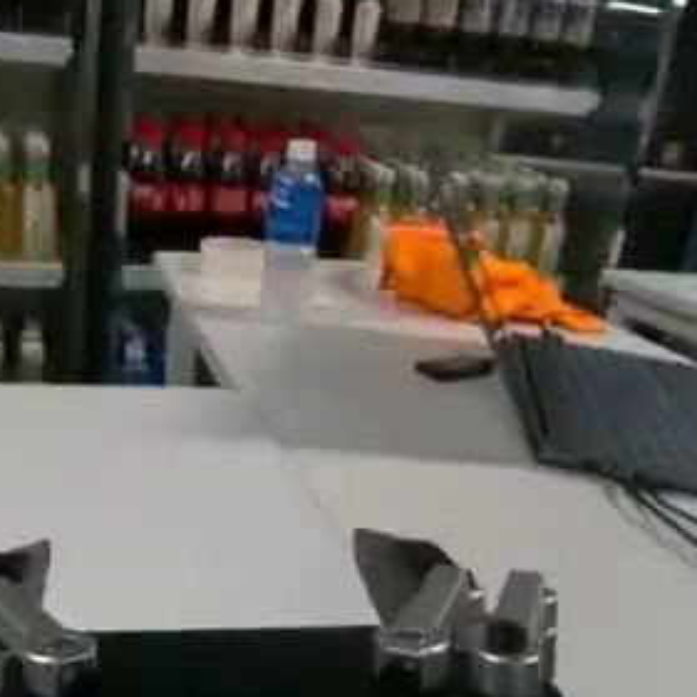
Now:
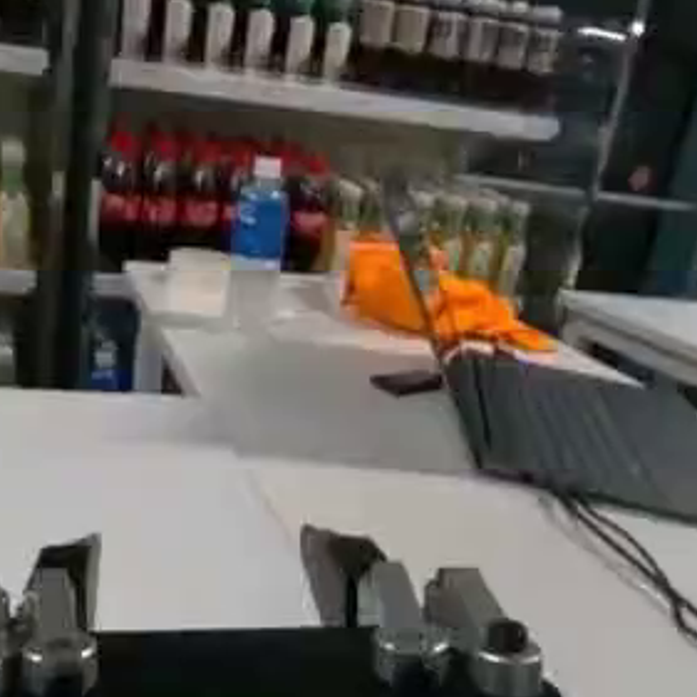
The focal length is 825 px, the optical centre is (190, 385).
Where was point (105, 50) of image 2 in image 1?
[128, 37]
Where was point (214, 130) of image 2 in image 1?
[241, 115]
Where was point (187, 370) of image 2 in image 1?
[222, 362]
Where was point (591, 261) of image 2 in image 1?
[632, 239]
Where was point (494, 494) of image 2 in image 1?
[556, 485]
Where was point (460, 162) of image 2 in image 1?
[494, 141]
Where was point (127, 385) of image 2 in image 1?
[160, 378]
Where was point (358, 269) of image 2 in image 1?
[395, 253]
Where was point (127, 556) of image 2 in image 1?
[172, 559]
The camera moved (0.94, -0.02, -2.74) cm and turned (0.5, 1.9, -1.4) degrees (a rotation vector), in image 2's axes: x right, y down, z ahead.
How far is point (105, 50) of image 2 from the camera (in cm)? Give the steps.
Match in image 1: (128, 37)
Lens distortion: small
With the camera's turn undone = (128, 37) rotated by (-0.5, -1.9, 1.4) degrees = (109, 43)
Parallax in y = 43 - 50 = -7 px, too small to triangulate
Depth by eye: about 124.2 cm
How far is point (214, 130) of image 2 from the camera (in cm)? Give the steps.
Match in image 1: (241, 115)
Lens distortion: small
With the camera's turn undone = (241, 115) rotated by (-0.5, -1.9, 1.4) degrees = (220, 124)
Parallax in x = 220 - 214 = 6 px, too small to triangulate
Depth by eye: about 165.9 cm
